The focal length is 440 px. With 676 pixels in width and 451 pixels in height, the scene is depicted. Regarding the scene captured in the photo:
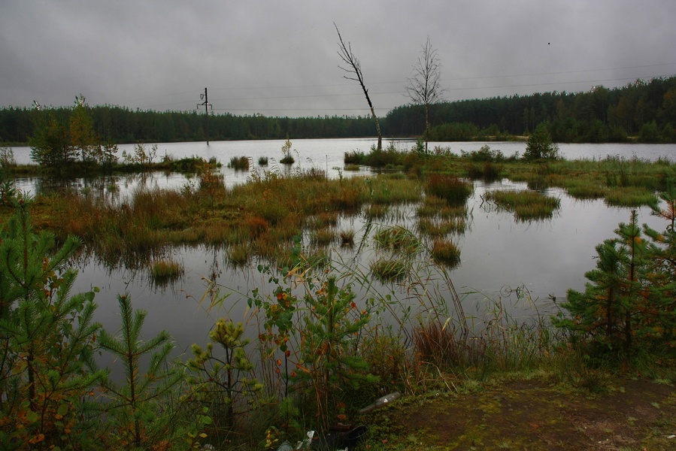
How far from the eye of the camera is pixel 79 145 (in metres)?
27.5

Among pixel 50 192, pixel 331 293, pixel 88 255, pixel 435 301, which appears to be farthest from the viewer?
pixel 50 192

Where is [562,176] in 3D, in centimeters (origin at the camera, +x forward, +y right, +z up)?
(2014, 1015, 223)

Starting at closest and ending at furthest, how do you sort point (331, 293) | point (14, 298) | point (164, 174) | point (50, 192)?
1. point (14, 298)
2. point (331, 293)
3. point (50, 192)
4. point (164, 174)

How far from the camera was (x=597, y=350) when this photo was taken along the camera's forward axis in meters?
3.37

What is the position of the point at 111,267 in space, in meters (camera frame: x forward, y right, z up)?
(7.46, -3.80, -0.70)

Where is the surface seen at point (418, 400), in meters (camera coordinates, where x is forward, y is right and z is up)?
(2.98, 0.54, -1.17)

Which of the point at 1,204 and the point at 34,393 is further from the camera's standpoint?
the point at 1,204

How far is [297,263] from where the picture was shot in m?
3.37

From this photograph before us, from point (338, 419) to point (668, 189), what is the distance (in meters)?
3.14

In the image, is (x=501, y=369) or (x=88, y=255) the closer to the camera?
(x=501, y=369)

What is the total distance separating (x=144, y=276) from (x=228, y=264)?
1.32 metres

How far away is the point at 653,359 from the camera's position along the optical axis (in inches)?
127

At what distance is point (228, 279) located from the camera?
22.1 ft

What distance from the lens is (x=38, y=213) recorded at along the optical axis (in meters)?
10.4

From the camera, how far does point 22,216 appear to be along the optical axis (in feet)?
6.95

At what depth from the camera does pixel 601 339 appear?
325cm

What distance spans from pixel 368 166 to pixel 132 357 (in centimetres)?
2837

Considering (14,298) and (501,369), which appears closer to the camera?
(14,298)

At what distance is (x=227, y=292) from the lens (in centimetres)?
616

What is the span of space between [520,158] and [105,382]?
3004 cm

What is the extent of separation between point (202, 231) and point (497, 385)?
25.9ft

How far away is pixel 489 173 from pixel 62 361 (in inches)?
861
